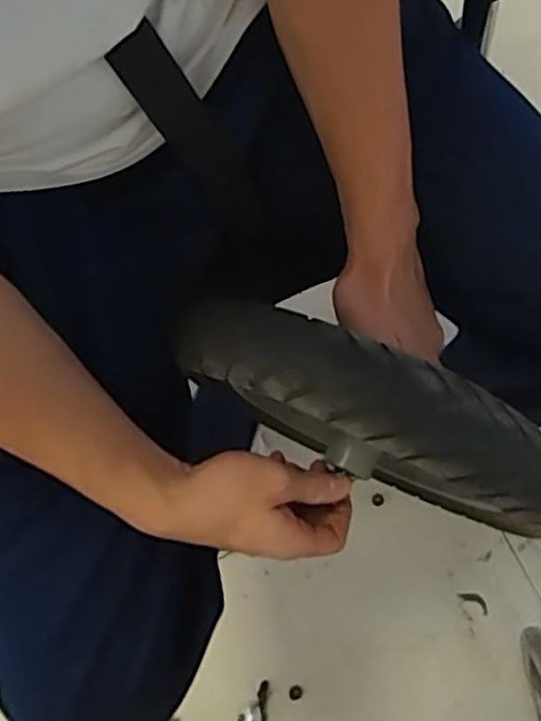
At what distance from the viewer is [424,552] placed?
0.960m

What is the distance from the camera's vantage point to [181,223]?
1.480 ft

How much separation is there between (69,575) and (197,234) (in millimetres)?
219

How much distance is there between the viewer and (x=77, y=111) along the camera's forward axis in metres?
0.394

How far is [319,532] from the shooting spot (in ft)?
1.588

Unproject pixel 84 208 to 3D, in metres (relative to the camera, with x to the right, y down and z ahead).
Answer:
(-0.112, -0.097, 0.438)

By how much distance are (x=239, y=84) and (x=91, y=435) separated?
0.761ft

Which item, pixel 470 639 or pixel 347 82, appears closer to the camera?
pixel 347 82

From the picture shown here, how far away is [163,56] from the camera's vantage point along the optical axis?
388 mm

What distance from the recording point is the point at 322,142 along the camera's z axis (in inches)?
16.30

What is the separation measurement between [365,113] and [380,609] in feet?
2.460

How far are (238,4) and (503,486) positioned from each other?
0.327 metres

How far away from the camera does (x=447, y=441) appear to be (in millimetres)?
362

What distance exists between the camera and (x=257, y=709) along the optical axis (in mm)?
965

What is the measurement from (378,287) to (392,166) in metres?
0.075

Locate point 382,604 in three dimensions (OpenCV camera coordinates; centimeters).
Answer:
(15.4, 31.1, 96.9)

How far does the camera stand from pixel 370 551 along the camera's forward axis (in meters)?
0.979

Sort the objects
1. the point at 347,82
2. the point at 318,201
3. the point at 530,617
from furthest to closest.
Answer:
1. the point at 530,617
2. the point at 318,201
3. the point at 347,82

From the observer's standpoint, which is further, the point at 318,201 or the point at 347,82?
the point at 318,201

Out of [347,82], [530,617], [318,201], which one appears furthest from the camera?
[530,617]

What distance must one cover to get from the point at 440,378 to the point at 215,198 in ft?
0.623

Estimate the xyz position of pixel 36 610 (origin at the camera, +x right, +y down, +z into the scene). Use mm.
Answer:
(-134, 142, 461)

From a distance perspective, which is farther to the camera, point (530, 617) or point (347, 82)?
point (530, 617)
